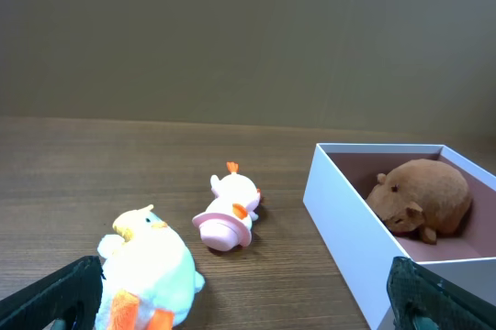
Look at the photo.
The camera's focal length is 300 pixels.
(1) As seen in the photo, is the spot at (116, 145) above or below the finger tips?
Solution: above
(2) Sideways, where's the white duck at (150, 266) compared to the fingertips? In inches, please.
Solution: 2.8 inches left
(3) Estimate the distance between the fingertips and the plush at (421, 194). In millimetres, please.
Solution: 300 millimetres
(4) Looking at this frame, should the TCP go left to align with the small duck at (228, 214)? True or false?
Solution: true
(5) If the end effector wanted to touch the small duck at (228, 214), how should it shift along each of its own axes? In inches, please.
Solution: 0.7 inches left; 4.0 inches down; 6.9 inches forward
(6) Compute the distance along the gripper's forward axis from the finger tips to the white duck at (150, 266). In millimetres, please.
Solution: 91 millimetres
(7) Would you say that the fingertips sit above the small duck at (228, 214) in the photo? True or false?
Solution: false
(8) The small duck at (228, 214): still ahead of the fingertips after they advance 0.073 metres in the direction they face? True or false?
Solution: true
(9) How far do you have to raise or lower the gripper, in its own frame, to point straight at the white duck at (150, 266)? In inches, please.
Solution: 3.5 inches down
